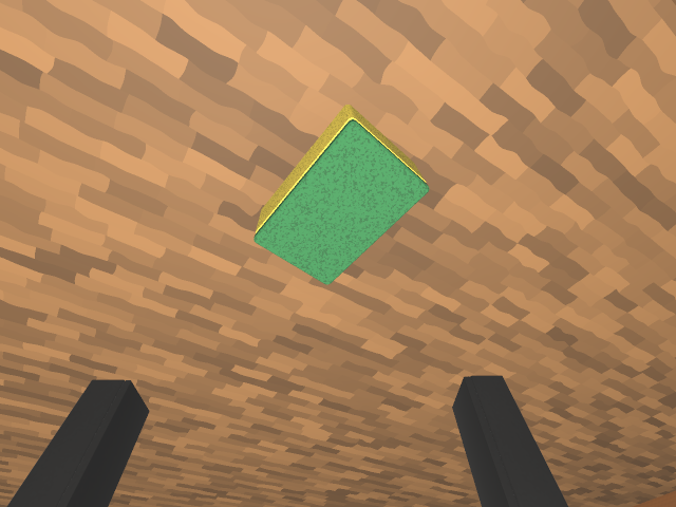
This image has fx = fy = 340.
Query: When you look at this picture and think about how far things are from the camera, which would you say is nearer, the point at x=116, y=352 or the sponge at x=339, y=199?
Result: The sponge at x=339, y=199, I think.
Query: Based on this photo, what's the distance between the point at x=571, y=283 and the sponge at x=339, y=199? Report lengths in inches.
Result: About 9.3 in apart.
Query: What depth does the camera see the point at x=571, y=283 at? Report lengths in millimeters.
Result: Close to 304 mm.
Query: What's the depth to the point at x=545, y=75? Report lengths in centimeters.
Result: About 20.3 cm.
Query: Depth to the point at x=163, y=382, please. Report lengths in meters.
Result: I'd say 0.357 m.
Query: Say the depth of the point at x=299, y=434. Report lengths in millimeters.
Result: Close to 435 mm.
